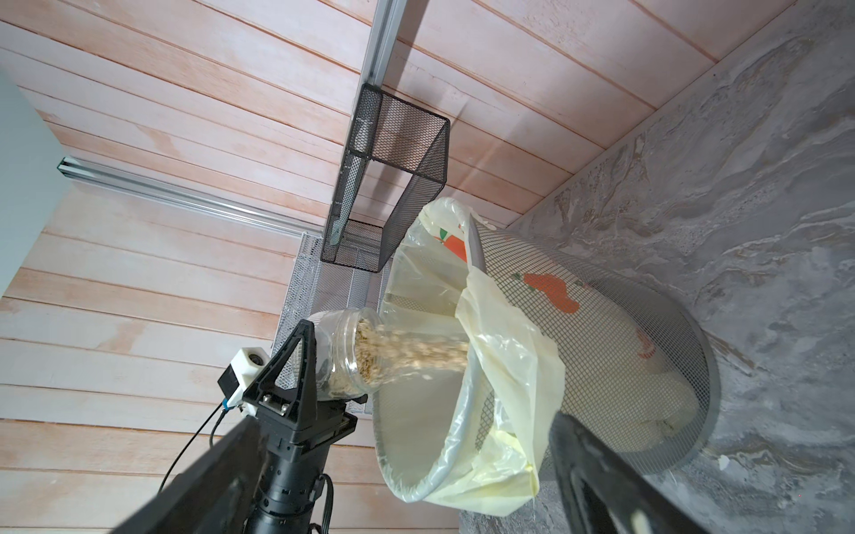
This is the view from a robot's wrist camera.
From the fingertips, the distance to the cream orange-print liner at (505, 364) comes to 0.091 m.
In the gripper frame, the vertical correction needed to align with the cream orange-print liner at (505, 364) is 0.035 m down.
